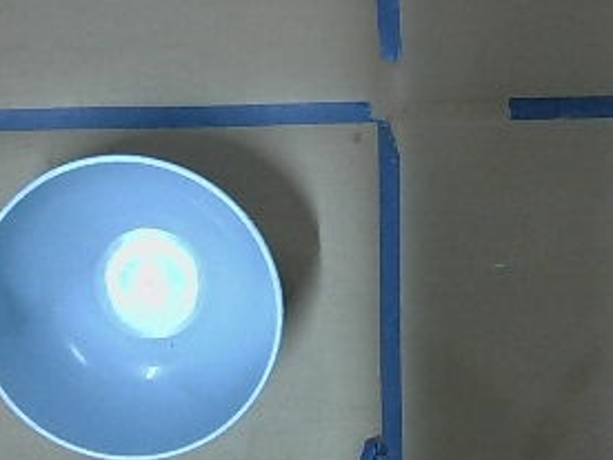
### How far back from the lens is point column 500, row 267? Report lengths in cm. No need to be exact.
49 cm.

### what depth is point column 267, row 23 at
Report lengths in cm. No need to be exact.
I'd estimate 47 cm.

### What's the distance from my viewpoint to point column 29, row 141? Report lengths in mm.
Roughly 488 mm from the viewpoint.

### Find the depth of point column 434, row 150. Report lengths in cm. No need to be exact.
Estimated at 48 cm.

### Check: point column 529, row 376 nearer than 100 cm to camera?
Yes

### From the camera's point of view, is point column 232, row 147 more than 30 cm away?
Yes

